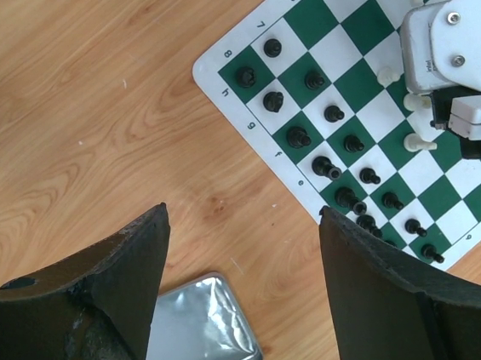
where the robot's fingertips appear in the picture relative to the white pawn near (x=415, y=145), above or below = below
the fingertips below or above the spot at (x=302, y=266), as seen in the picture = above
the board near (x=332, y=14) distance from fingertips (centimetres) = 25
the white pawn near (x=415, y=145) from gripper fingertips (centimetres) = 26
